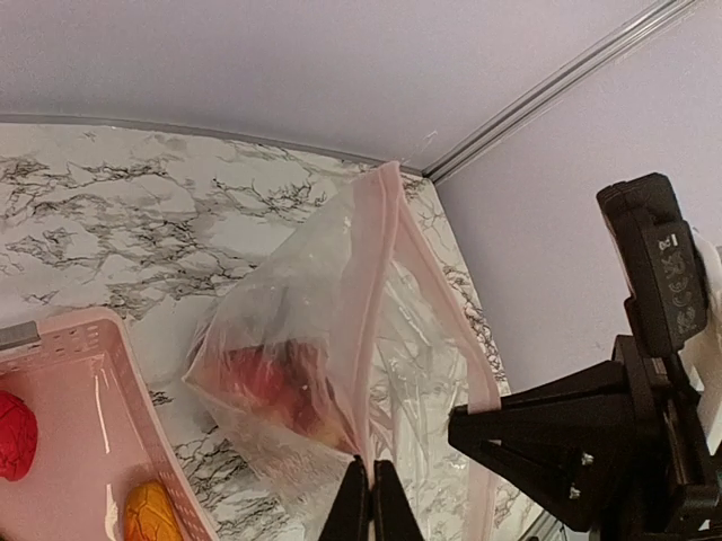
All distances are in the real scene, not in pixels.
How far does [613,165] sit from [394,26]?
0.417m

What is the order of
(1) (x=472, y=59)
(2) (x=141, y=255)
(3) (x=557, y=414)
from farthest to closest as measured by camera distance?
(1) (x=472, y=59) > (2) (x=141, y=255) > (3) (x=557, y=414)

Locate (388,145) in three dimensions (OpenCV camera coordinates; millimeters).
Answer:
(37, -239, 664)

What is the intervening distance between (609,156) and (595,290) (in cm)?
23.1

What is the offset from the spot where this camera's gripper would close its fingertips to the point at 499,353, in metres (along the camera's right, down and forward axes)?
(0.254, 0.094, 0.610)

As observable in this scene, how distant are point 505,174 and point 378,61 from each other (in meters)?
0.345

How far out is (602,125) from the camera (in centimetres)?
53.5

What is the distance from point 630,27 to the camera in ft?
1.470

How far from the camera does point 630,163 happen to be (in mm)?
508

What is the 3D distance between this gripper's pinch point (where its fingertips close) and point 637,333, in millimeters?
90

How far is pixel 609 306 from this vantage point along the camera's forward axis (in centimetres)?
54.9

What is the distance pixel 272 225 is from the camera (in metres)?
0.462

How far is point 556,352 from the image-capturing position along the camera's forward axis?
61.9cm

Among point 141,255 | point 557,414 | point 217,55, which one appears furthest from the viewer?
point 217,55

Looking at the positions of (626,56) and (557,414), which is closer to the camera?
(557,414)

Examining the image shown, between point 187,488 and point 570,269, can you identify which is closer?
point 187,488

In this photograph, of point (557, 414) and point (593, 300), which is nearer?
point (557, 414)

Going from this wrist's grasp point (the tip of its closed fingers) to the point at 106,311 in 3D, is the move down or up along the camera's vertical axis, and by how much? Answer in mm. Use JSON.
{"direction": "up", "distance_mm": 29}

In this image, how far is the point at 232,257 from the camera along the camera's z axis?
16.12 inches

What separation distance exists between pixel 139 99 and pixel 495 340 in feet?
2.336

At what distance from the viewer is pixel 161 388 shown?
30.3 centimetres

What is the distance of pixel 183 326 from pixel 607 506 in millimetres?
361

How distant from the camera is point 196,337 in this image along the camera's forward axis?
1.132 feet

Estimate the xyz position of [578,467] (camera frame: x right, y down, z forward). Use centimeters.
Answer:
(8.1, 7.3, 12.0)

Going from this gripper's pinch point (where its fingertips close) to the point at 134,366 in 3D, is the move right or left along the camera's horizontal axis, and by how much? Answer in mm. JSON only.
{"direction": "left", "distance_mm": 163}

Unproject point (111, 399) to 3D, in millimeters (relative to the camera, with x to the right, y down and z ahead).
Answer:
(-220, 104, 264)

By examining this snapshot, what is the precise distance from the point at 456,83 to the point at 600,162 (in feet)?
0.915
